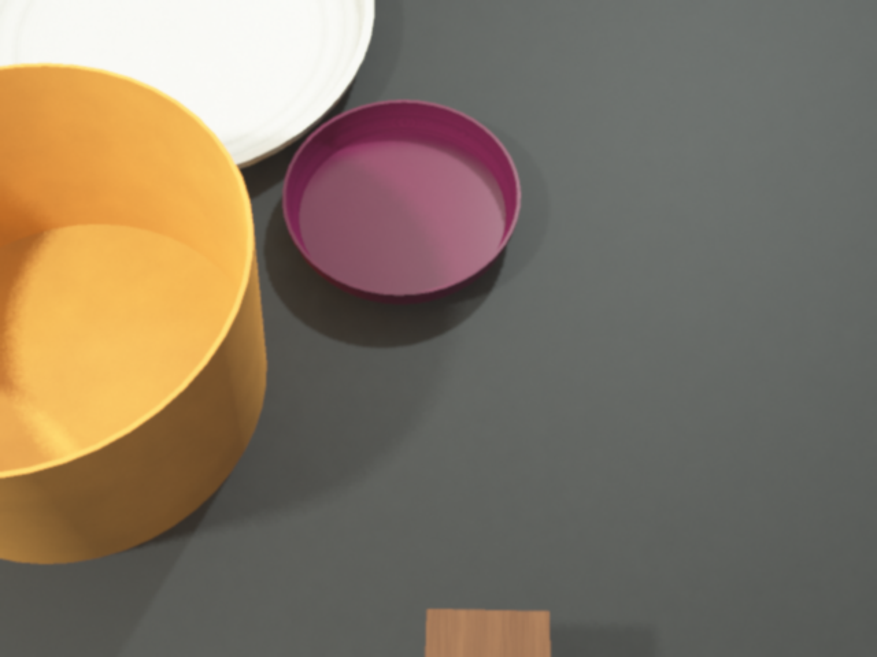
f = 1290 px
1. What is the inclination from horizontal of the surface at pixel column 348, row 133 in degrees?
68
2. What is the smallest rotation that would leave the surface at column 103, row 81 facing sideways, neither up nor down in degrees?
4
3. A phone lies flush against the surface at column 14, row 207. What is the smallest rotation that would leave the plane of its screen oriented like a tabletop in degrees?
86
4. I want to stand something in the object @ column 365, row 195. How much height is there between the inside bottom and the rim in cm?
1.9
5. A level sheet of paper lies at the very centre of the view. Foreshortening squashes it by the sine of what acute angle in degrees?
61
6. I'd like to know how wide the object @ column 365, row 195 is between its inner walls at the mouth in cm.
12.4
